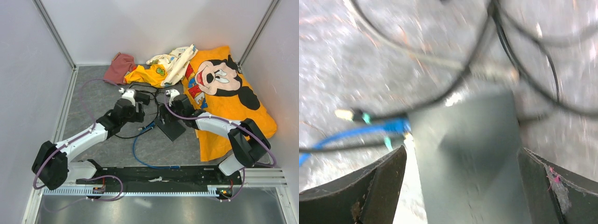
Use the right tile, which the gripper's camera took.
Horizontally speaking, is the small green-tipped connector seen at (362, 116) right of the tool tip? no
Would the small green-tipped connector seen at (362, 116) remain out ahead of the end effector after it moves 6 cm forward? yes
